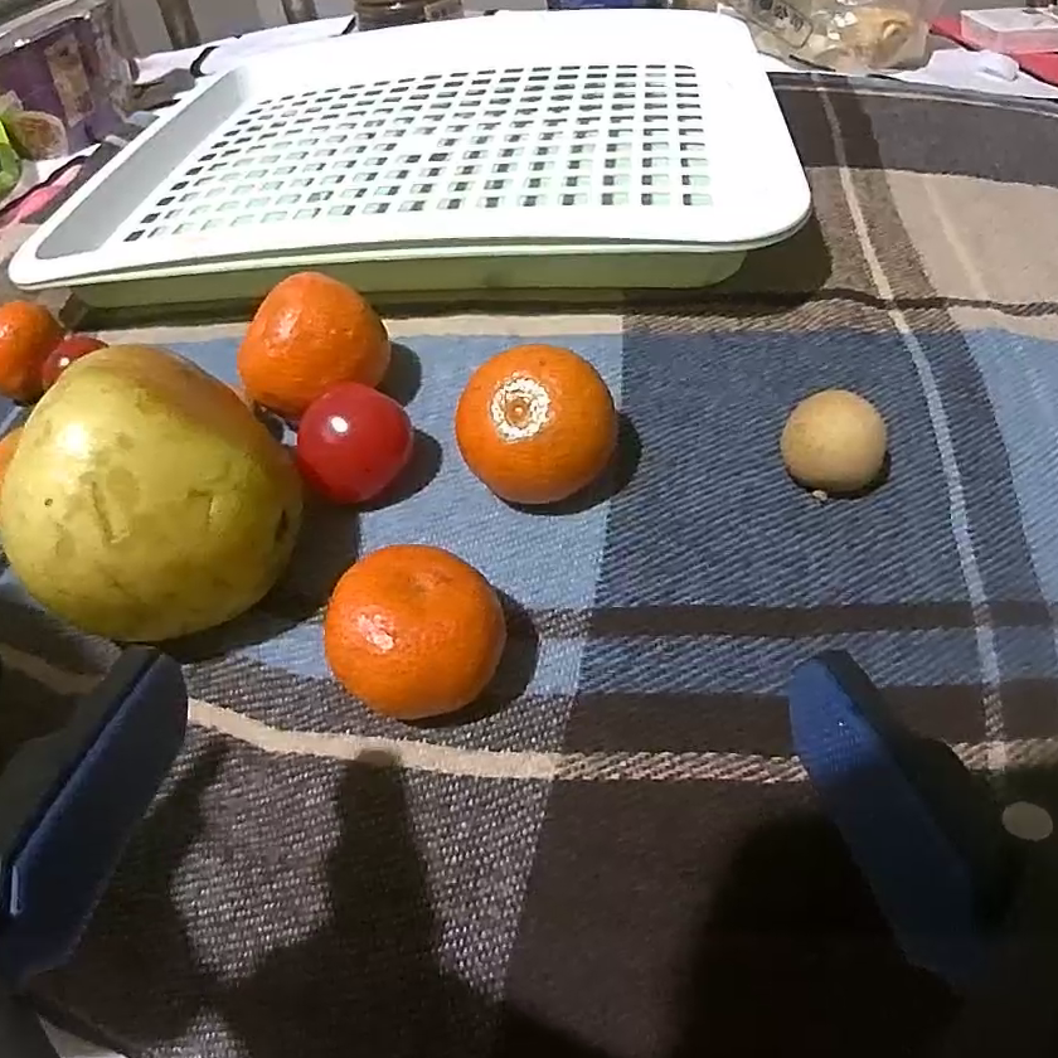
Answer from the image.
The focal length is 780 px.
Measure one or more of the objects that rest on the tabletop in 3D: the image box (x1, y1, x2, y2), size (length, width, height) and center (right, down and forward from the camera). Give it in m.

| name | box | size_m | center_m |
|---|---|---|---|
| small beige longan | [780, 389, 887, 494] | [0.026, 0.017, 0.021] | [0.076, -0.018, 0.182] |

